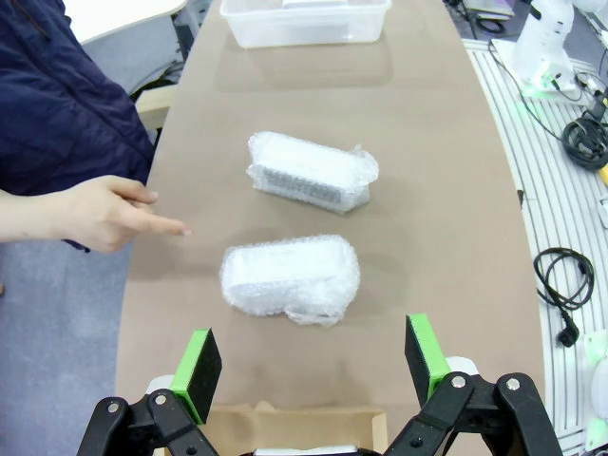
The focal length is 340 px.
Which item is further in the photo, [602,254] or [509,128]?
[509,128]

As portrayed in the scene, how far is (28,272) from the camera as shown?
1.579m

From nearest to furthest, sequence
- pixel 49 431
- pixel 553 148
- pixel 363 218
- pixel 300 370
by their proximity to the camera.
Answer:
pixel 300 370, pixel 363 218, pixel 553 148, pixel 49 431

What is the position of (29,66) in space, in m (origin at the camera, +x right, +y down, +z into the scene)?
(-0.425, -0.258, 0.359)

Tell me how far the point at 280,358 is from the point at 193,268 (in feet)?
0.577

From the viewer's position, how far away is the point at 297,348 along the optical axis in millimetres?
417

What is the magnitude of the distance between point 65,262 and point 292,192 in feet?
5.678

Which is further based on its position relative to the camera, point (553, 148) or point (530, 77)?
point (530, 77)

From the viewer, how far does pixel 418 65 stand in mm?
591

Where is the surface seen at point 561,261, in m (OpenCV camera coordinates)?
(0.506, 0.055, 0.551)

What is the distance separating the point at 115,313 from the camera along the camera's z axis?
1448 mm

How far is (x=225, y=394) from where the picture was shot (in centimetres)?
39.8

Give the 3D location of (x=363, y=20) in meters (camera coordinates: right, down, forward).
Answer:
(0.106, -0.399, 0.554)

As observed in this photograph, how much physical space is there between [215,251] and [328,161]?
0.656ft

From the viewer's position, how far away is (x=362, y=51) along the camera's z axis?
613 mm

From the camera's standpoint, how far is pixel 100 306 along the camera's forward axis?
146.6 cm

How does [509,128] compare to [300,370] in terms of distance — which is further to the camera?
[509,128]

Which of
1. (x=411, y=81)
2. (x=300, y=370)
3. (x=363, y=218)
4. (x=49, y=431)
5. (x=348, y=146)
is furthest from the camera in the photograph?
(x=49, y=431)

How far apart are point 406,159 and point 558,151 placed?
0.473m

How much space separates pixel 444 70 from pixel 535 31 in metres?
0.339

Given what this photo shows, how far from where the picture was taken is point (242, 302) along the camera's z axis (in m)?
0.379

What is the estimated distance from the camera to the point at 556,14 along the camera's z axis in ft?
1.716

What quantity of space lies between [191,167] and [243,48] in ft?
1.002
